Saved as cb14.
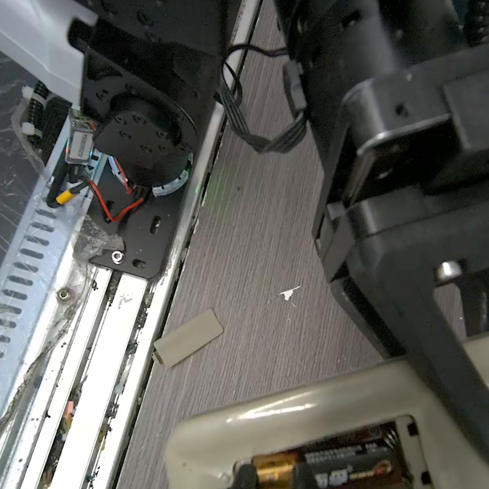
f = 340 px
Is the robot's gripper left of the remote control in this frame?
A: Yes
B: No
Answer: A
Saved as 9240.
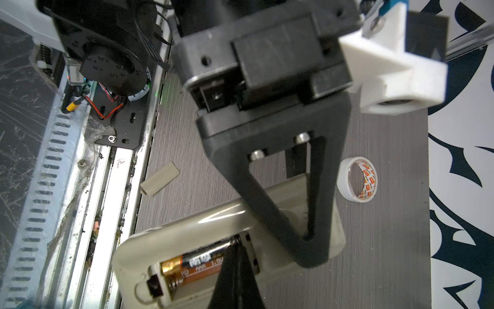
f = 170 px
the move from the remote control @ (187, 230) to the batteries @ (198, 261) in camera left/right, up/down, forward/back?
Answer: 6 mm to the right / 15 mm down / 1 mm back.
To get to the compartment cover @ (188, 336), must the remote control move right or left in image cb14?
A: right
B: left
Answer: B
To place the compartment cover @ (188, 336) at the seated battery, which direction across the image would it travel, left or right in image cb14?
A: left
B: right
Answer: B
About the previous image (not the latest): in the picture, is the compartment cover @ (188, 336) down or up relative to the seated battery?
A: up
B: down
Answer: A
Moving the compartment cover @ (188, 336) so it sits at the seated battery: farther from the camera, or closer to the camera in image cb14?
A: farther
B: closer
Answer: B
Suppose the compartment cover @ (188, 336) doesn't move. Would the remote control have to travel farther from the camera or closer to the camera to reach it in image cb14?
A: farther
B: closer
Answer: A
